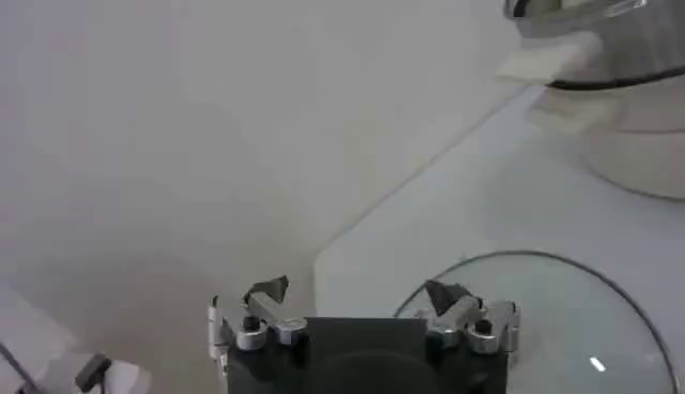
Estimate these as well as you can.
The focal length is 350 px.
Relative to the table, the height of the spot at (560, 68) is nineteen centimetres.
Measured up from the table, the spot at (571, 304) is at zero centimetres.
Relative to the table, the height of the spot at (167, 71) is forty-four centimetres.
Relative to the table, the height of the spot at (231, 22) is forty-two centimetres.
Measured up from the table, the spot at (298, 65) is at thirty-one centimetres.
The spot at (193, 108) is thirty-seven centimetres above the table.
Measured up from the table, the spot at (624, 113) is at twelve centimetres.
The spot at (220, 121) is thirty-three centimetres above the table.
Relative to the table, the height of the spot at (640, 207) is zero centimetres.
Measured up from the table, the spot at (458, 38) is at sixteen centimetres.
